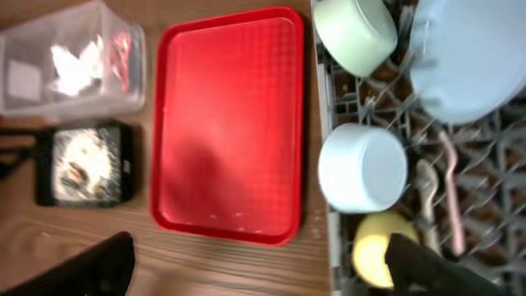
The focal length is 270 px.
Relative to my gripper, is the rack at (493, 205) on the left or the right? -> right
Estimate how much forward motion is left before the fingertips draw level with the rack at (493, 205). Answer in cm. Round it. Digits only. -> 21
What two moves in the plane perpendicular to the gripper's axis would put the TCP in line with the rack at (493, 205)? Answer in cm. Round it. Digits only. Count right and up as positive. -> 30, -14
